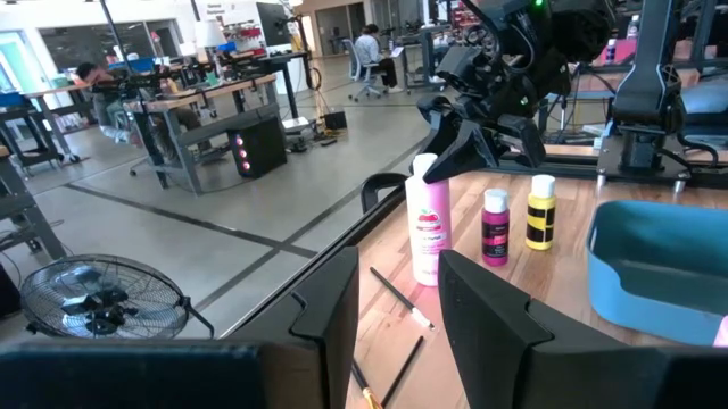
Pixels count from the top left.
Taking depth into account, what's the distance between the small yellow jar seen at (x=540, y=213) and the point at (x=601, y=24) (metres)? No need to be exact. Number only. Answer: 0.2
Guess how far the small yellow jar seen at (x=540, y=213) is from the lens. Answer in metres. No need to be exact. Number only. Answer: 0.5
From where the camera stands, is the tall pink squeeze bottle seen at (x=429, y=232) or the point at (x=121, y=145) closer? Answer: tall pink squeeze bottle seen at (x=429, y=232)
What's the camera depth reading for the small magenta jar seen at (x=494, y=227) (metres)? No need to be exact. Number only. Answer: 0.5
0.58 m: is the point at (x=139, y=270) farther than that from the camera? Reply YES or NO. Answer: YES.
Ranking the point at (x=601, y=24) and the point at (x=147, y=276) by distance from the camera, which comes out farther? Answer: point at (x=147, y=276)
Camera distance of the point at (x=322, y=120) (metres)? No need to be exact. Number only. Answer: 4.6
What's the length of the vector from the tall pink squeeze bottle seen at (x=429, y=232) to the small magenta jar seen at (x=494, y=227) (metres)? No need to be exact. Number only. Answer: 0.1
